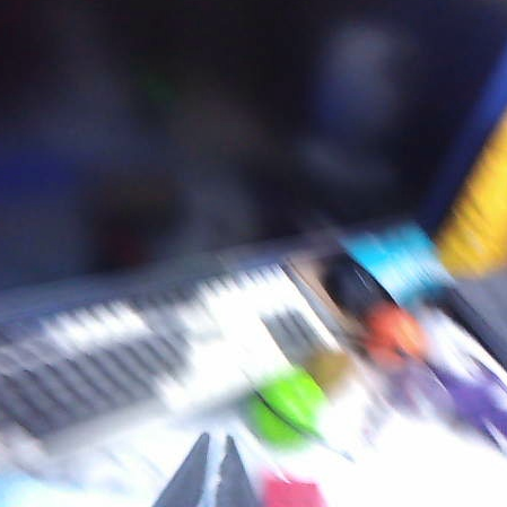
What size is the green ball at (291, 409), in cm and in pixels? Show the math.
Real size ≈ 8.1 cm
Edge pixels: (255, 430), (323, 392)
Apparent size = √((323 - 255)² + (430 - 392)²) = 78 px
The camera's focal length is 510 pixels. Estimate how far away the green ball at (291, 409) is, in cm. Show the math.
Distance = focal length · real size / apparent size = 510 · 8.1 / 78 = 53.0 cm
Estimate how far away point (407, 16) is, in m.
0.423
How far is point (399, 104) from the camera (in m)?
0.492
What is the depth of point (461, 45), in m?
0.492
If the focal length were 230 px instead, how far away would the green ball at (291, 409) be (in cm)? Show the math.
Distance = focal length · real size / apparent size = 230 · 8.1 / 78 = 23.9 cm
